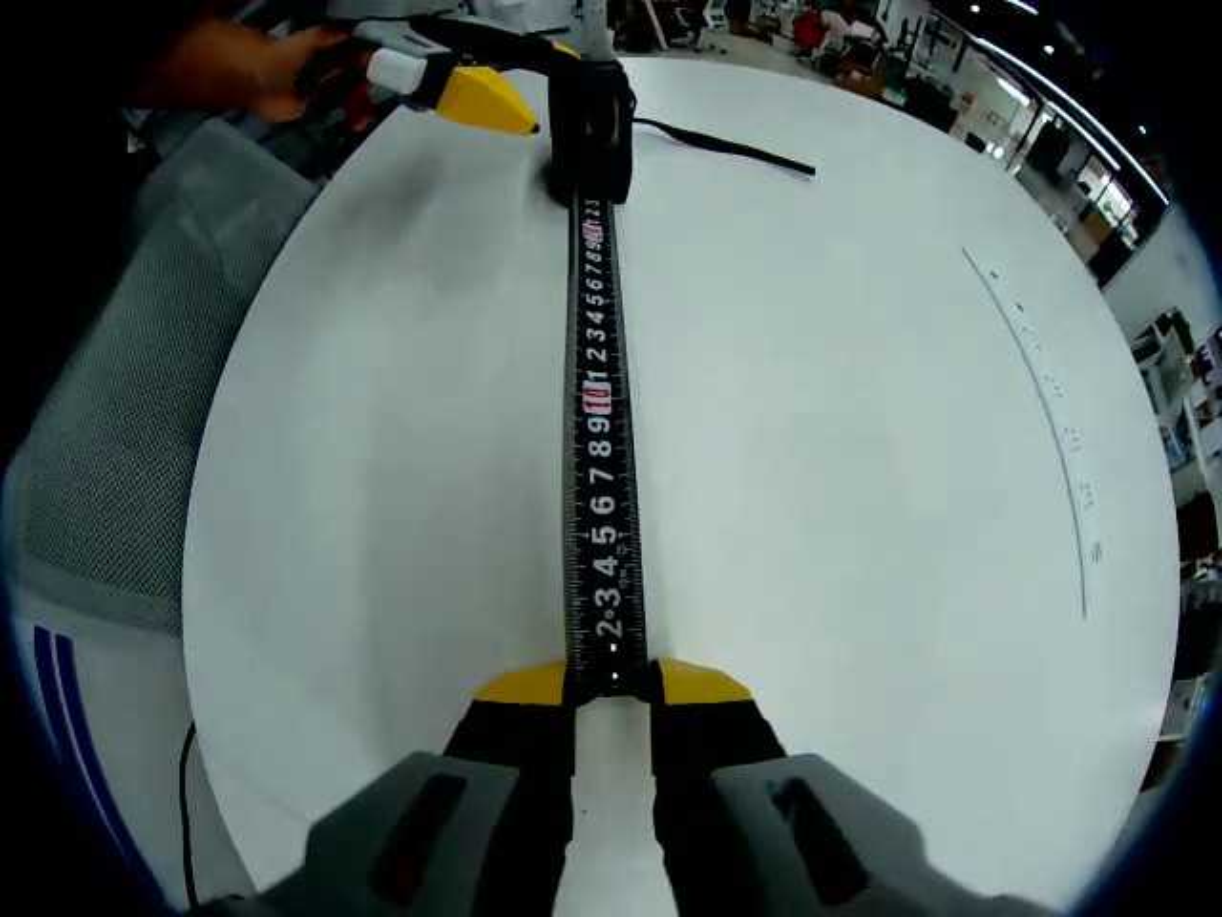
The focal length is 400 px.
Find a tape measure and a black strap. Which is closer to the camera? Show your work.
Tape measure: at (604, 597), depth ≈ 11.4 cm
Black strap: at (694, 138), depth ≈ 21.8 cm
Depths: 11.4 < 21.8
Answer: tape measure
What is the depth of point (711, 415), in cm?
15.1
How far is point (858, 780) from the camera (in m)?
0.103
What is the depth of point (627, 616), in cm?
11.3
